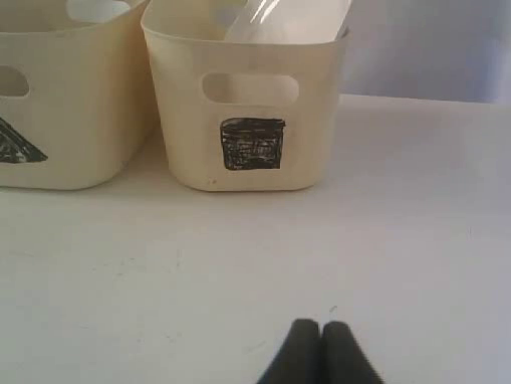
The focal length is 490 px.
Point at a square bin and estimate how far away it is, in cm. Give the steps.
Position in the image: (247, 110)
Edge pixels: (157, 96), (338, 96)
Span in the image = 338 - 157 = 181 px
Real span: about 16.0 cm
Distance = focal length * real span / span in the image = 490 * 16.0 / 181 = 43.3 cm
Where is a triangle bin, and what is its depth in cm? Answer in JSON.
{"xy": [60, 110], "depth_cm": 42.6}
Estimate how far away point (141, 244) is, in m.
0.411
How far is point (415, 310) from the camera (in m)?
0.369
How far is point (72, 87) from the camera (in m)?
0.419
